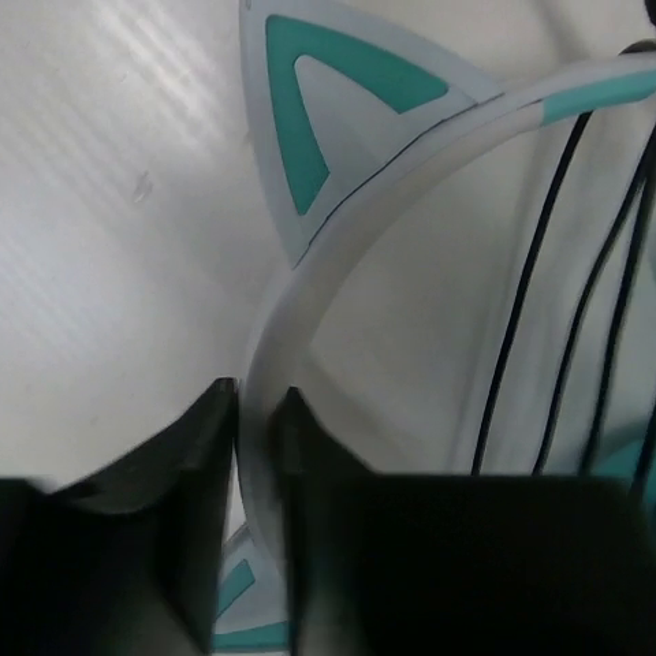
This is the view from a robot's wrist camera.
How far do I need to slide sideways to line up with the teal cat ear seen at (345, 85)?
right by 1.9 cm

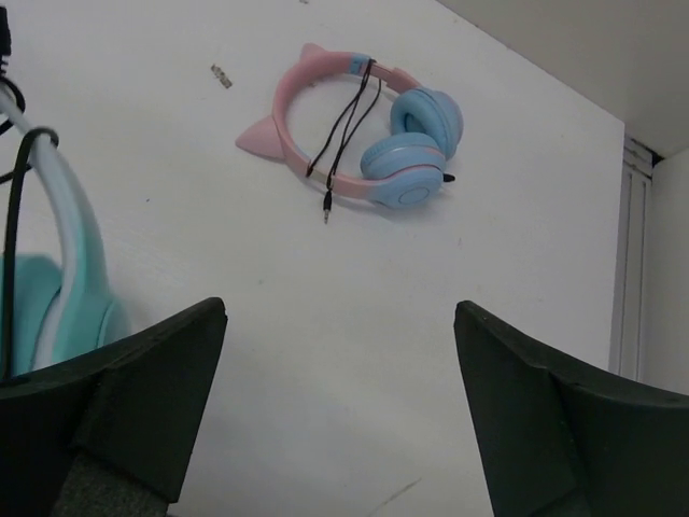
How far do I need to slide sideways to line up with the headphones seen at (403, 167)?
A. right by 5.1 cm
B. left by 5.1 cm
A.

